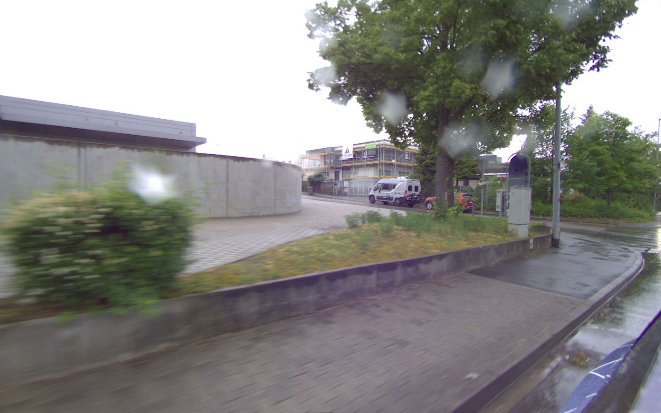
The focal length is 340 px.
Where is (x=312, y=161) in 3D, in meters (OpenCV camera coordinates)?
(-2.80, -8.22, 71.57)

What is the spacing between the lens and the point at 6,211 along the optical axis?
2.37 metres

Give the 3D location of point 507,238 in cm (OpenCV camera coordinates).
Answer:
(439, 84, 824)

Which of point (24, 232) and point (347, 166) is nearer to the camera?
point (24, 232)

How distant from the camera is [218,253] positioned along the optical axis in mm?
5595

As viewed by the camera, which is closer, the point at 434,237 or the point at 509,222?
the point at 434,237

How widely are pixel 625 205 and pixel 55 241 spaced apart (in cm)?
3708

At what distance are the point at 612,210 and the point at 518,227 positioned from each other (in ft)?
80.2

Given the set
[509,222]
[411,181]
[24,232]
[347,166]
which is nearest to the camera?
[24,232]

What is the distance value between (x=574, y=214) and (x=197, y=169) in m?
27.4

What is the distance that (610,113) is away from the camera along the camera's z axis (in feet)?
94.1

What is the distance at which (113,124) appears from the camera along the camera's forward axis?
33140 mm

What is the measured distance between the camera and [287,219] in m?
12.5

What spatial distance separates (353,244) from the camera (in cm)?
581

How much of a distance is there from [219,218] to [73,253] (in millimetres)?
10228

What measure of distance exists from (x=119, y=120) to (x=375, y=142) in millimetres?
30732

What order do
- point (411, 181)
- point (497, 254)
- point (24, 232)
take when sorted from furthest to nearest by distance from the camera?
point (411, 181) → point (497, 254) → point (24, 232)

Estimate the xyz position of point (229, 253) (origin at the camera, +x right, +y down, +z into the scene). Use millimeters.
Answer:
(-1613, 812, 5680)

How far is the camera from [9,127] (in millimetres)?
28331

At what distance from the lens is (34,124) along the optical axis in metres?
26.3

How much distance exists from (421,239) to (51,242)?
5.81 meters

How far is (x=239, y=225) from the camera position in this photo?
10.0m

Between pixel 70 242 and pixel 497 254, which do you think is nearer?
pixel 70 242
